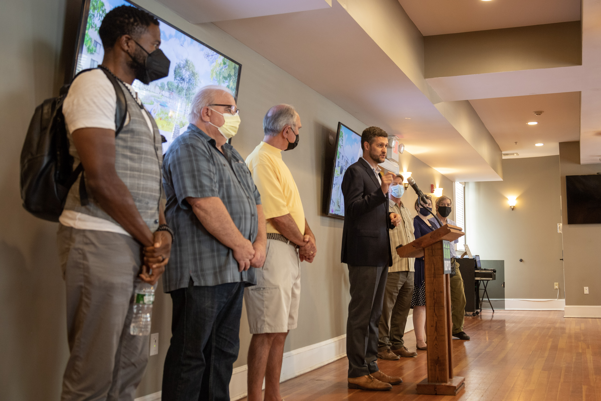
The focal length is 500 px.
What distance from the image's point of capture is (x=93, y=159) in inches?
51.9

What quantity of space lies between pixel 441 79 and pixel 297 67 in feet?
4.89

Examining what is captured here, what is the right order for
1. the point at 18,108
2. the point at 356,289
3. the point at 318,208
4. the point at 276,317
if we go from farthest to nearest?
the point at 318,208, the point at 356,289, the point at 276,317, the point at 18,108

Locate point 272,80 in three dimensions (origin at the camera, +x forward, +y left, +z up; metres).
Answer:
(3.49, 0.19, 0.84)

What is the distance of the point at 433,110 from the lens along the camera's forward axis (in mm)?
4719

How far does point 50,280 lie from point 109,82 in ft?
2.95

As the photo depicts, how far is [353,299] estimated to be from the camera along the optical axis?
312 centimetres

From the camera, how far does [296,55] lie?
336 centimetres

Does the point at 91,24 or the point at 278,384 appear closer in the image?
the point at 91,24

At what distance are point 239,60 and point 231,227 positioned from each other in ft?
5.29

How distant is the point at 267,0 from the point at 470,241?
885cm

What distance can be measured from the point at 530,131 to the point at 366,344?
635cm

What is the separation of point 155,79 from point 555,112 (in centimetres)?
671

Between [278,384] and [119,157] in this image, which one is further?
[278,384]

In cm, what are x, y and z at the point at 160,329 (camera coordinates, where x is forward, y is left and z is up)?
(246, 69, -63)

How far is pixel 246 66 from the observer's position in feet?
10.5

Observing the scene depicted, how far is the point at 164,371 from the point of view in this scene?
176cm

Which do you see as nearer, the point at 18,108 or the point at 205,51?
the point at 18,108

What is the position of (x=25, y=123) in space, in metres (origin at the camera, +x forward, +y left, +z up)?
(1.82, 1.00, 0.28)

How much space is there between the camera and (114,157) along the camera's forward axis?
4.48 ft

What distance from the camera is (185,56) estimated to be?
8.24 ft

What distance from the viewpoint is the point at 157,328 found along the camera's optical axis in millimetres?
2439

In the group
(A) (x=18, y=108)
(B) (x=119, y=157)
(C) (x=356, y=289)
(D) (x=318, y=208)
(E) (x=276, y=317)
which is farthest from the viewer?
(D) (x=318, y=208)
